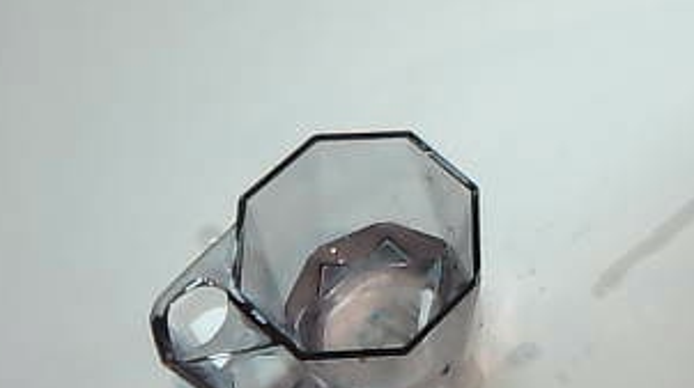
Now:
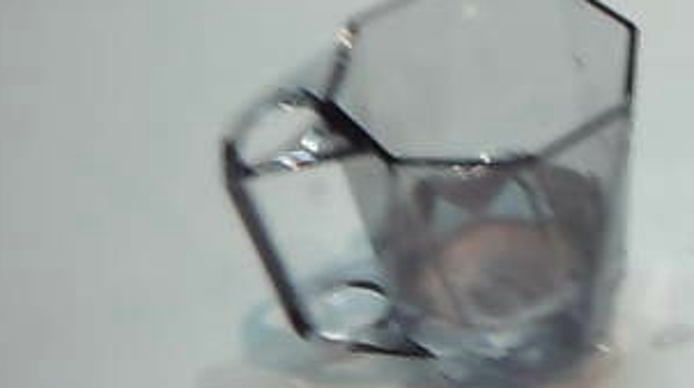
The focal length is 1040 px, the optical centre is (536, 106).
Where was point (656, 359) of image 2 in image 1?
[510, 376]
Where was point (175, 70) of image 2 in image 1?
[47, 113]
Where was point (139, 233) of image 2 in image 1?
[59, 301]
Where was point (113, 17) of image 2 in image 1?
out of view
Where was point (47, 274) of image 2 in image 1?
out of view
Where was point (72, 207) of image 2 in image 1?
out of view
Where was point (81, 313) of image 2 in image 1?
out of view
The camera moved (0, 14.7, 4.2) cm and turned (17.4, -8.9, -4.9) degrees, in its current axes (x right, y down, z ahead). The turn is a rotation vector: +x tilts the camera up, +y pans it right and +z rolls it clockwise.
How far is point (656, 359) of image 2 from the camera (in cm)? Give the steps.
In image 1: (510, 376)
Lens distortion: small
Without the rotation = (510, 376) rotated by (-17.4, 8.9, 4.9) degrees = (640, 762)
Parallax in y = 762 − 359 = 403 px
Pixels from centre = 762 − 106 = 656 px
Depth = (focal length × move down − pixels from centre × move ahead) ÷ parallax = (1040 × 14.7 − 656 × 4.2) ÷ 403 = (15288 − 2755.2) ÷ 403 = 12532.8 ÷ 403 = 31.1 cm
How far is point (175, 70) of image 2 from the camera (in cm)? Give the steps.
In image 1: (47, 113)
Lens distortion: small
Without the rotation = (47, 113) rotated by (-17.4, 8.9, 4.9) degrees = (205, 394)
Parallax in y = 394 − 70 = 324 px
Pixels from centre = 394 − 106 = 288 px
Depth = (focal length × move down − pixels from centre × move ahead) ÷ parallax = (1040 × 14.7 − 288 × 4.2) ÷ 324 = (15288 − 1209.6) ÷ 324 = 14078.4 ÷ 324 = 43.5 cm
